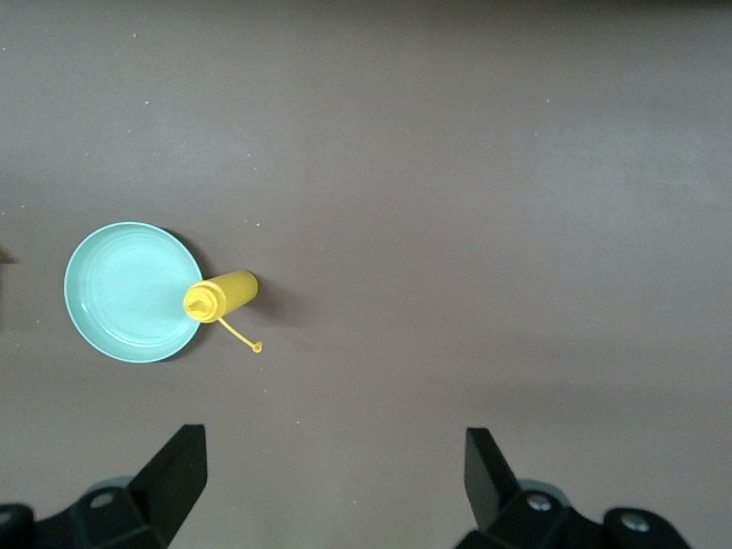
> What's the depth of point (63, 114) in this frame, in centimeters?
61.0 centimeters
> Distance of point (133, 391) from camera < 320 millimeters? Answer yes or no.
no
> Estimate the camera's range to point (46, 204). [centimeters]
62.6 centimeters
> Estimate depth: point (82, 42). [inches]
23.5 inches
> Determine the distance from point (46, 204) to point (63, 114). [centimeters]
12.8 centimeters
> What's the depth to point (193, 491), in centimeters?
14.1 centimeters
